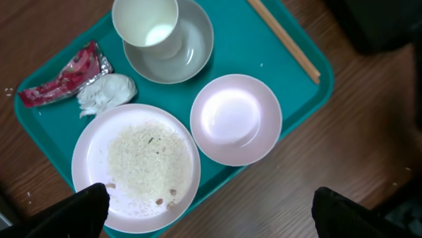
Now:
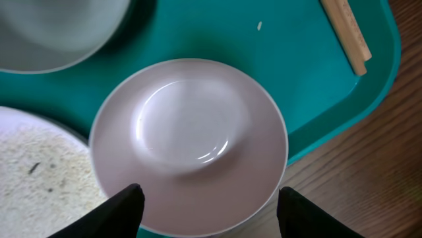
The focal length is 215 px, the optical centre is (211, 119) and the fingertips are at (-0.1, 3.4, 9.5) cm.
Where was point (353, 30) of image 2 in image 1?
[308, 63]
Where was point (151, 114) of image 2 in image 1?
[211, 111]
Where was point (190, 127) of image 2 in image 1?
[231, 118]
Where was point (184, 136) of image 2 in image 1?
[228, 123]
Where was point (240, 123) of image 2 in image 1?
[257, 113]
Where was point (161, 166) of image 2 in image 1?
[215, 140]
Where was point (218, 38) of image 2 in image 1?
[242, 71]
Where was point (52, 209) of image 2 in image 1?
[157, 164]
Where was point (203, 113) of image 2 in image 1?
[237, 110]
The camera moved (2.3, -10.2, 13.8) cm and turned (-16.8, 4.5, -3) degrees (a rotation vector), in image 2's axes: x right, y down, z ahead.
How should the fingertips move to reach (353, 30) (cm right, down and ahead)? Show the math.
In image 1: (308, 63)
Lens distortion: small
Without the rotation = (308, 63) rotated by (16.8, -4.5, 3) degrees = (304, -3)
Disparity in x = 304 - 353 = -49 px
Pixels from centre = 304 - 211 = 93 px
Depth = (focal length × move right - pixels from centre × move ahead) / disparity = (215 × 2.3 - 93 × 13.8) / (-49) = (494.5 - 1283.4) / (-49) = -788.9 / (-49) = 16.1 cm
Right of the camera ≈ 10.8 cm
Down from the camera ≈ -6.7 cm
Offset = (right, down, depth) - fingertips = (10.8, -6.7, 16.1) - (-0.1, 3.4, 9.5) = (10.9, -10.1, 6.6) cm
If I closed now, would that point be between the fingertips? no
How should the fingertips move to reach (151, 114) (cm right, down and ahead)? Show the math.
In image 1: (211, 111)
Lens distortion: small
Without the rotation = (211, 111) rotated by (16.8, -4.5, 3) degrees = (196, 45)
Disparity in y = 45 - 114 = -69 px
Pixels from centre = 45 - 119 = -74 px
Depth = (focal length × move down - pixels from centre × move ahead) / disparity = (215 × (-10.2) - (-74) × 13.8) / (-69) = (-2193 - (-1021.2)) / (-69) = -1171.8 / (-69) = 17.0 cm
Right of the camera = (x - centre x) × depth / focal length = (151 - 211) × 17.0 / 215 = -4.7 cm
Down from the camera = (y - centre y) × depth / focal length = (114 - 119) × 17.0 / 215 = -0.4 cm
Offset = (right, down, depth) - fingertips = (-4.7, -0.4, 17.0) - (-0.1, 3.4, 9.5) = (-4.6, -3.8, 7.5) cm
If I closed now, would that point be between the fingertips? no
